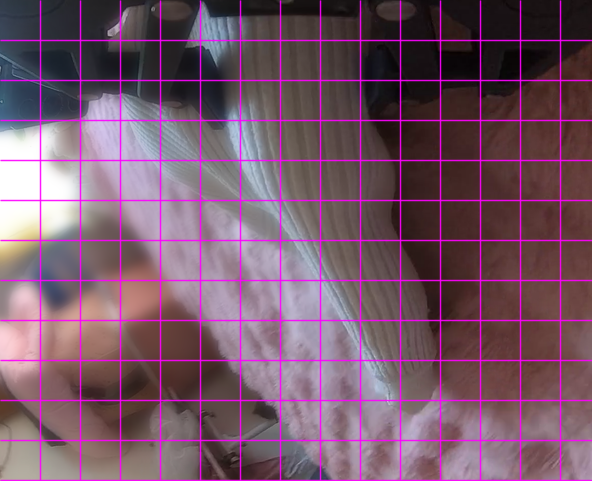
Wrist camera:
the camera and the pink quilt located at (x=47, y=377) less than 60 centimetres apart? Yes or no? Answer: no
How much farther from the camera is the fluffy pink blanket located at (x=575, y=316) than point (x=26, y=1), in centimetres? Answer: 9.4 centimetres
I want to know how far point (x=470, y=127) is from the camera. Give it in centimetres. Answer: 14.8 centimetres
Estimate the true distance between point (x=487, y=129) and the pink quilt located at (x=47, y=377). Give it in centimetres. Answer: 154.8 centimetres
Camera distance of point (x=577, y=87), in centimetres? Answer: 10.2 centimetres
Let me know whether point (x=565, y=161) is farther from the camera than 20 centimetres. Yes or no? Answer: no
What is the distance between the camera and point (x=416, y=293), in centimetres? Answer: 17.6 centimetres
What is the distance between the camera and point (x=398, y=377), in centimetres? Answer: 20.3 centimetres
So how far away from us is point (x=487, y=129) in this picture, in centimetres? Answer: 14.2 centimetres
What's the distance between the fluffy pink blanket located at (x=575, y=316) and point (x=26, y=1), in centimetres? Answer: 21.4 centimetres
